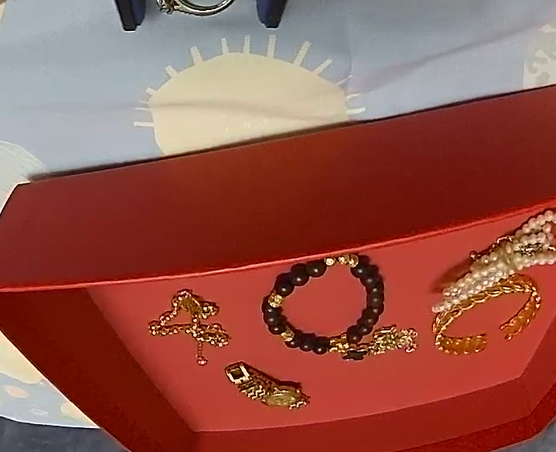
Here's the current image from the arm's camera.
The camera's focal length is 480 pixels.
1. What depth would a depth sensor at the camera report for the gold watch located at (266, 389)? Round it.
roughly 25 centimetres
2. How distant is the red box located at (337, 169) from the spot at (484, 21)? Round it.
roughly 6 centimetres
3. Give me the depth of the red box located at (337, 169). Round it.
roughly 13 centimetres
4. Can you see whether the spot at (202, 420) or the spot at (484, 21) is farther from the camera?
the spot at (202, 420)
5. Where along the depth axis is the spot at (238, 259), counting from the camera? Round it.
roughly 11 centimetres
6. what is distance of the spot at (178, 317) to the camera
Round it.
roughly 21 centimetres
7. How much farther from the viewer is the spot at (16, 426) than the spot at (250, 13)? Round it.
roughly 59 centimetres
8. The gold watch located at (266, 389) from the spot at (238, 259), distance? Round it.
roughly 16 centimetres
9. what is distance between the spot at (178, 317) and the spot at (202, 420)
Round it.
roughly 13 centimetres
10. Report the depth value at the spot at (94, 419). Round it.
roughly 18 centimetres
